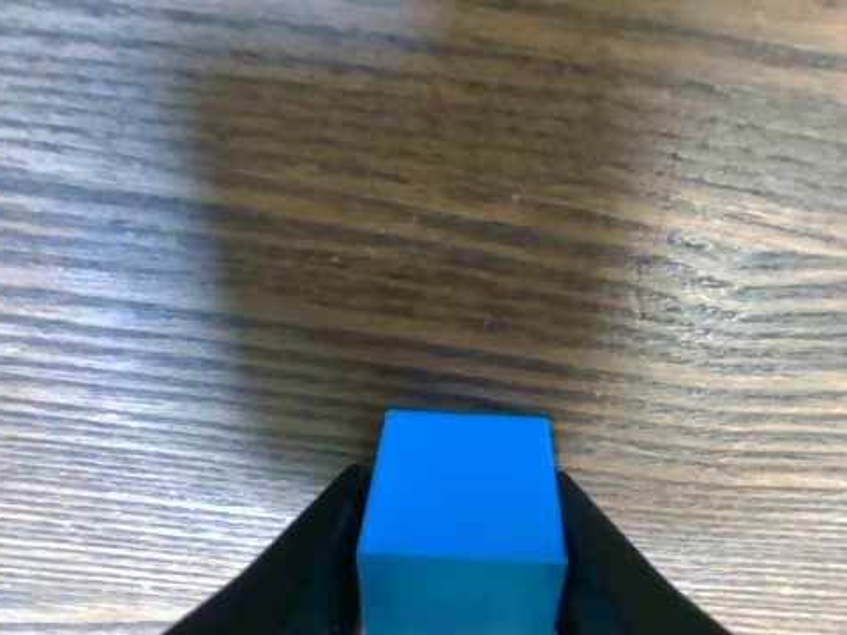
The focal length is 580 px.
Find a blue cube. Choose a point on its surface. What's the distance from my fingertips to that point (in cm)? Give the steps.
Where the fingertips would meet: pixel (454, 501), depth ≈ 9.9 cm
Blue cube: pixel (461, 547), depth ≈ 7.0 cm
Forward = object depth - fingertip depth = 7.0 - 9.9 = -2.9 cm
Right of the fingertips ≈ 0.1 cm
Down from the fingertips ≈ -0.3 cm
Total distance = sqrt(forward^2 + right^2 + down^2) = sqrt((-2.9)^2 + 0.1^2 + (-0.3)^2) = 2.9 cm
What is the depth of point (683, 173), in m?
0.07
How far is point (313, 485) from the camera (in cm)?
10.2
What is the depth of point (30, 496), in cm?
10.6
